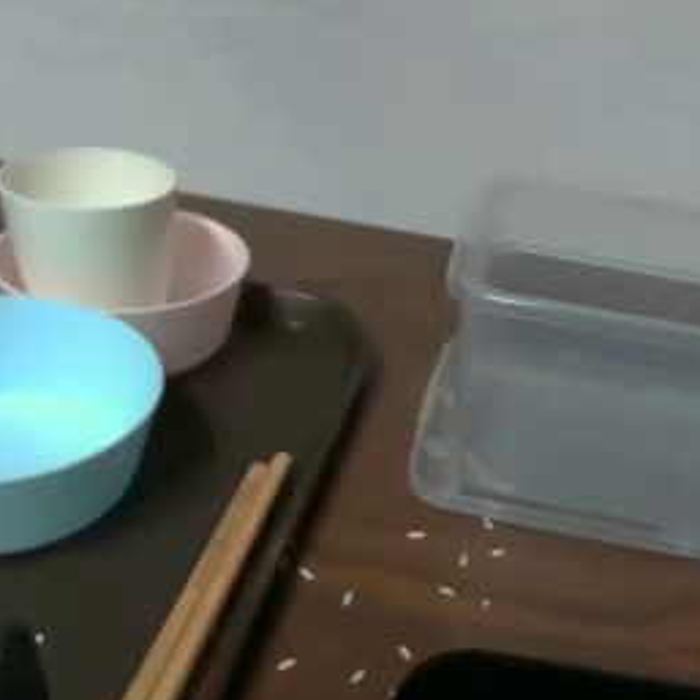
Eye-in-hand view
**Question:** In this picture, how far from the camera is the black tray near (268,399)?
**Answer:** around 41.9 cm

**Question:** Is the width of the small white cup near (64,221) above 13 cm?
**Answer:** nope

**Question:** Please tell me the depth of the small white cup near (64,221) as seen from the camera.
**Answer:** around 36.5 cm

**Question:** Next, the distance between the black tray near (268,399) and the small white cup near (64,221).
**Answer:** around 11.8 cm

